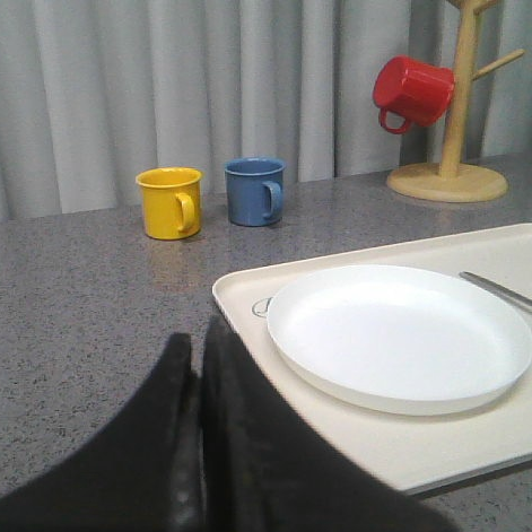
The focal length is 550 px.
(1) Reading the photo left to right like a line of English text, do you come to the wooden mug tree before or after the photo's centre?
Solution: After.
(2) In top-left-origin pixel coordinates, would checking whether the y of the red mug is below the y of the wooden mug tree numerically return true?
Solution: Yes.
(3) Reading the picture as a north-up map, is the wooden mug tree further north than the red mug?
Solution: No.
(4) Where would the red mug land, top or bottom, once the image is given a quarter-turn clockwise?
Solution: Bottom.
